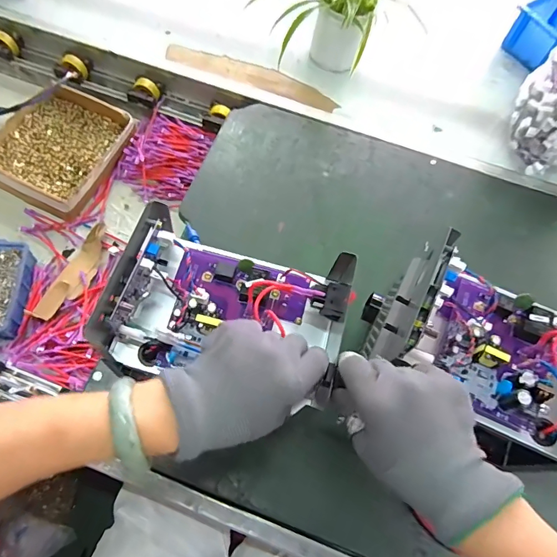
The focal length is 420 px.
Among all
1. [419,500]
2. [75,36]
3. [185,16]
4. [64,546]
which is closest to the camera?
[419,500]

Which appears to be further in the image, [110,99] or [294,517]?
[110,99]

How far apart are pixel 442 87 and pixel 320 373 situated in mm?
719

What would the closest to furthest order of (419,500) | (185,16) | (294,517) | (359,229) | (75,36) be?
(419,500), (294,517), (359,229), (75,36), (185,16)

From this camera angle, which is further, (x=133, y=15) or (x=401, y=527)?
(x=133, y=15)

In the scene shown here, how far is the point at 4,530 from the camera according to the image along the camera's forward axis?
983 mm

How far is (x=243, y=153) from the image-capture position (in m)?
0.68

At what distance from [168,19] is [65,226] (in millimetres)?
446

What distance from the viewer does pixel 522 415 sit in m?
0.40

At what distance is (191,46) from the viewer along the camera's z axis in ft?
2.59

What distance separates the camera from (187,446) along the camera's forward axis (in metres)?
0.28

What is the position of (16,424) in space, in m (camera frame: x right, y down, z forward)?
(-0.179, 0.100, 0.259)

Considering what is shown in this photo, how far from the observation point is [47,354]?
0.56 metres

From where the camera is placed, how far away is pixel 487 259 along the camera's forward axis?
2.051 feet

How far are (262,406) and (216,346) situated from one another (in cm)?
5.6

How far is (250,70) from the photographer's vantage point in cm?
78.0

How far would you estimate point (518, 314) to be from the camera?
44.2cm

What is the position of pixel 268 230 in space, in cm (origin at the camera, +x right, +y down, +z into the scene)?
(-1.8, -6.7, 62.1)

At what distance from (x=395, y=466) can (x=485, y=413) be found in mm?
158

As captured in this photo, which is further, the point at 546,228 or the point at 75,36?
the point at 75,36

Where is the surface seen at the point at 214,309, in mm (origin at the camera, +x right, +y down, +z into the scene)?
(-63, 31, 393)

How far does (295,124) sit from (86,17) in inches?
17.72

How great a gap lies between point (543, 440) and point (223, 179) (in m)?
0.52
